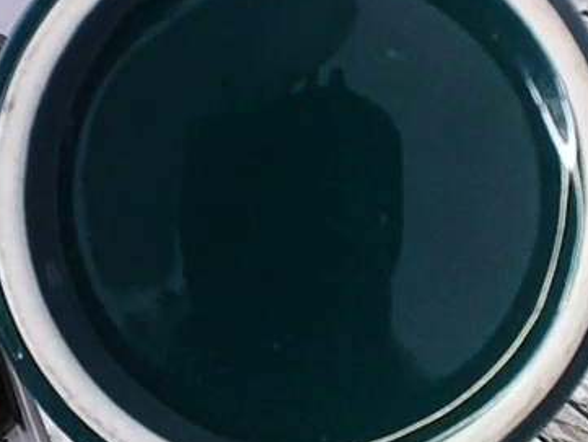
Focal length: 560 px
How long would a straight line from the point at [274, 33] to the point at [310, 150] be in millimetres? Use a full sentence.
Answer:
distance from the point at [274, 33] to the point at [310, 150] is roughly 15 mm
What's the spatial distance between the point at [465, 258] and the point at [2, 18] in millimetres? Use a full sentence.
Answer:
The estimated distance from the point at [2, 18] to the point at [465, 258] is 683 mm.
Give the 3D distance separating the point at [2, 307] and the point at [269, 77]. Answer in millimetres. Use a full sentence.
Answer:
The direct distance between the point at [2, 307] and the point at [269, 77] works out to 41 mm.
